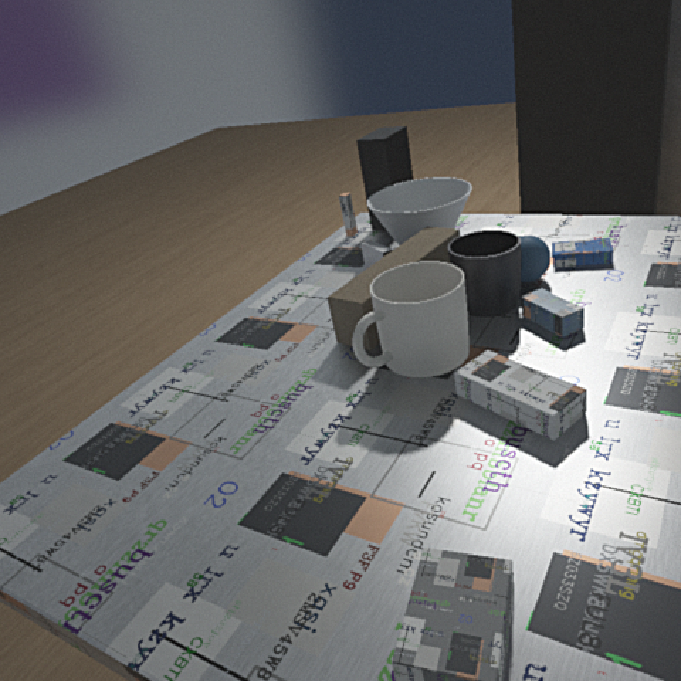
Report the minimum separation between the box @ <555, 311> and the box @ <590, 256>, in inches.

4

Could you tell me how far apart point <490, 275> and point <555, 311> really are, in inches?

3

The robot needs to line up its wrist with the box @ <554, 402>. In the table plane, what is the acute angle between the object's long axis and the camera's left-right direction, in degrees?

52

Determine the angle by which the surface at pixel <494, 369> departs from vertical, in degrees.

90

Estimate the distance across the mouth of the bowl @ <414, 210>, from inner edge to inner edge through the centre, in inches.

6

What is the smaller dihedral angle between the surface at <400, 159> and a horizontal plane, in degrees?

90

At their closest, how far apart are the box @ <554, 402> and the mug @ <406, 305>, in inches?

1

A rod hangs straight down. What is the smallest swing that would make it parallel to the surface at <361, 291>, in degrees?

90

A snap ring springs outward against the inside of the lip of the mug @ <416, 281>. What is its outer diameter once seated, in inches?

4

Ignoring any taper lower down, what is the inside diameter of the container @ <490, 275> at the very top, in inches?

3

